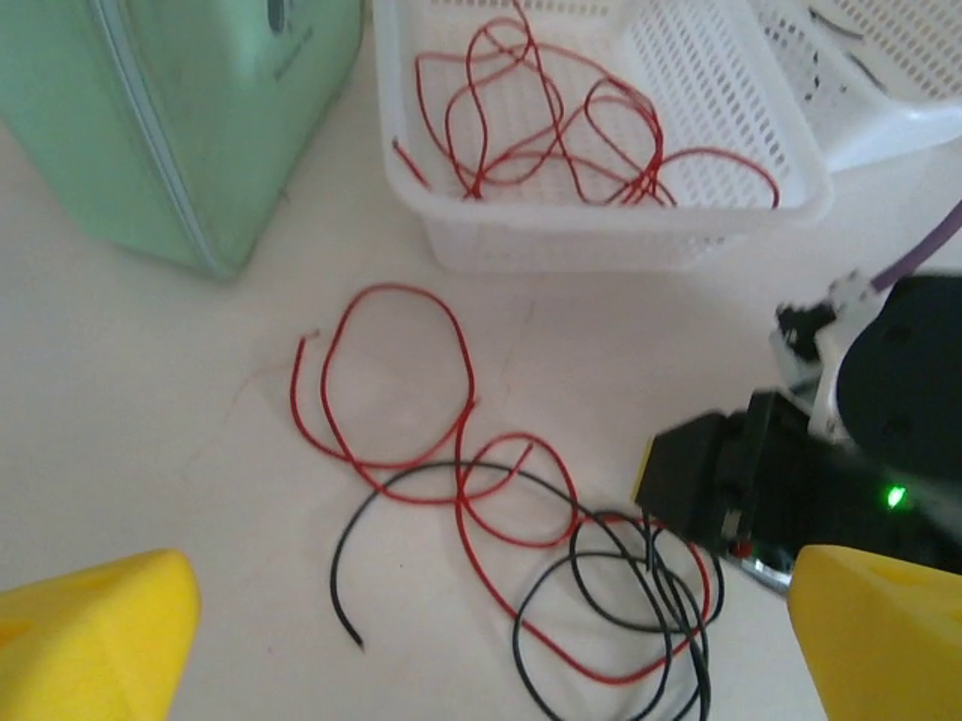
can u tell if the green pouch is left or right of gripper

Left.

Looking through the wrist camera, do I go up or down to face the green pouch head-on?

Up.

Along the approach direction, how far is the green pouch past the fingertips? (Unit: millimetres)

Around 196 millimeters.

